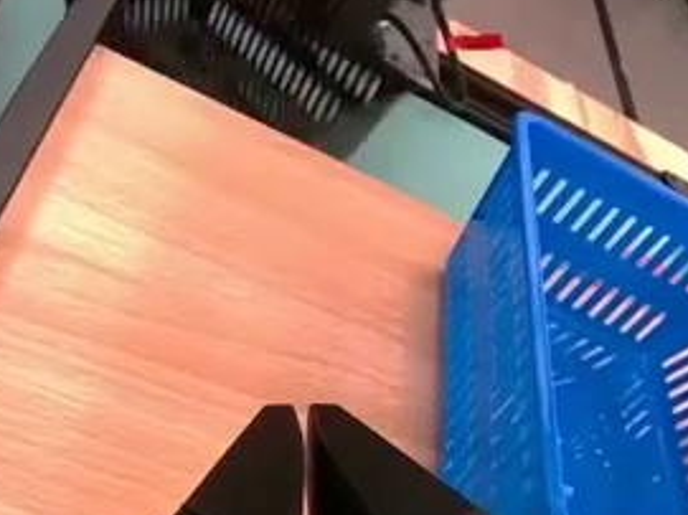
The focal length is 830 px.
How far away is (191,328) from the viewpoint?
21.5cm

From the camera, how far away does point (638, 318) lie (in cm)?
30.2

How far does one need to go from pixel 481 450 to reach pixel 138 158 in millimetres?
129

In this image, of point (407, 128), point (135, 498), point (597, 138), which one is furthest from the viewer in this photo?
point (597, 138)

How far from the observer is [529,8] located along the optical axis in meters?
3.126

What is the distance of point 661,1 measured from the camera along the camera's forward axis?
3939mm

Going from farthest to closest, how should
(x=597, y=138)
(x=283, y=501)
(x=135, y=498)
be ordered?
(x=597, y=138)
(x=135, y=498)
(x=283, y=501)

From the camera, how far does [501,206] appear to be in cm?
25.5

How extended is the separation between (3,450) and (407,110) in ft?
1.700

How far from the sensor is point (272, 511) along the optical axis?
0.073 meters

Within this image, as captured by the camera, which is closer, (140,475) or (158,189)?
(140,475)

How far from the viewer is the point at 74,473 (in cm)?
17.2

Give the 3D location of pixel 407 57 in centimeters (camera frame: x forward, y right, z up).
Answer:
(65.9, 4.6, 15.3)

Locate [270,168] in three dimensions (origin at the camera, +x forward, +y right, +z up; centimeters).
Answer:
(27.6, -2.5, 2.9)

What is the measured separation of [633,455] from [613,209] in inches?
3.14

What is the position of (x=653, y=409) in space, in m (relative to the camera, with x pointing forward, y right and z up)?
(0.294, 0.104, -0.052)

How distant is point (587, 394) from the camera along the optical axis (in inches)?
11.30

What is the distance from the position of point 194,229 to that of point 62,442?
0.271ft

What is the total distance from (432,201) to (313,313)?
1.170 feet

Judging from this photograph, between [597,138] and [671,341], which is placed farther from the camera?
[597,138]

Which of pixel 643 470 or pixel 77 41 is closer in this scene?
pixel 77 41

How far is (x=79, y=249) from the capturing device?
213mm
